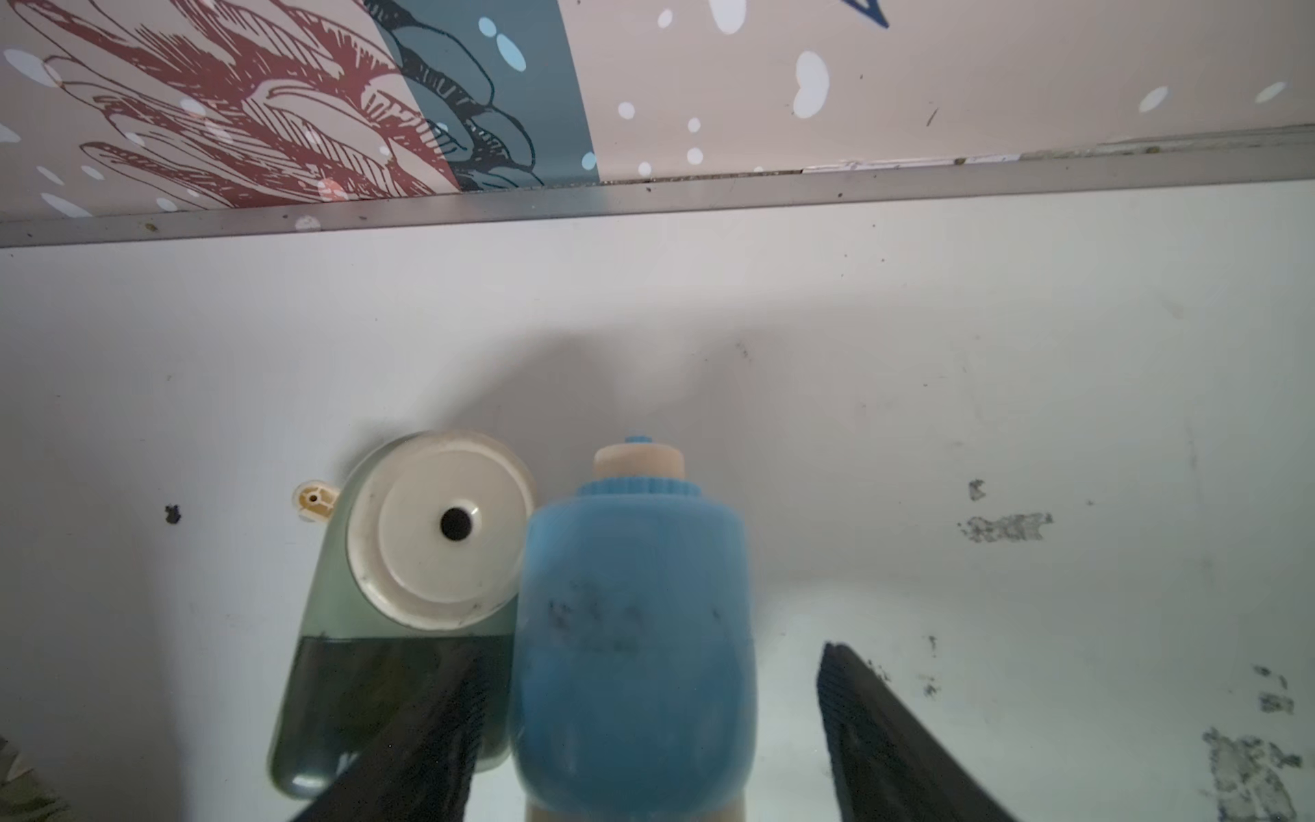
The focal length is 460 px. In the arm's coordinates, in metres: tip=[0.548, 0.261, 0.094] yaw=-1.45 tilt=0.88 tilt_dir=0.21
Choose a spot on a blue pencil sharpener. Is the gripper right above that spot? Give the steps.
Blue pencil sharpener: at (634, 641)
Spot straight below the gripper: (656, 669)
Offset right in the picture ~ -0.003 m
Offset up in the picture ~ 0.005 m
Picture right, in the arm's axes = (cos(yaw), sin(yaw)) = (cos(-1.45), sin(-1.45)) = (0.121, -0.993)
Picture up, in the arm's axes = (-sin(yaw), cos(yaw)) = (0.993, 0.121)
Move = offset right * picture right + offset up * picture up = -0.003 * (0.121, -0.993) + 0.005 * (0.993, 0.121) = (0.005, 0.004) m
Goal = tip + move = (0.548, 0.261) + (0.005, 0.004) = (0.553, 0.265) m
Length of the move = sqrt(0.005**2 + 0.004**2) = 0.006 m
Lined up (within 0.02 m)? 0.006 < 0.02, so yes
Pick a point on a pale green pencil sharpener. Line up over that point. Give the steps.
Pale green pencil sharpener: at (331, 605)
Spot straight below the gripper: (656, 669)
Offset right in the picture ~ -0.079 m
Offset up in the picture ~ 0.012 m
Picture right, in the arm's axes = (cos(yaw), sin(yaw)) = (cos(-1.45), sin(-1.45)) = (0.121, -0.993)
Picture up, in the arm's axes = (-sin(yaw), cos(yaw)) = (0.993, 0.121)
Move = offset right * picture right + offset up * picture up = -0.079 * (0.121, -0.993) + 0.012 * (0.993, 0.121) = (0.002, 0.080) m
Goal = tip + move = (0.548, 0.261) + (0.002, 0.080) = (0.550, 0.341) m
Length of the move = sqrt(0.002**2 + 0.080**2) = 0.080 m
Lined up before moving (within 0.02 m)? 0.080 >= 0.02, so no
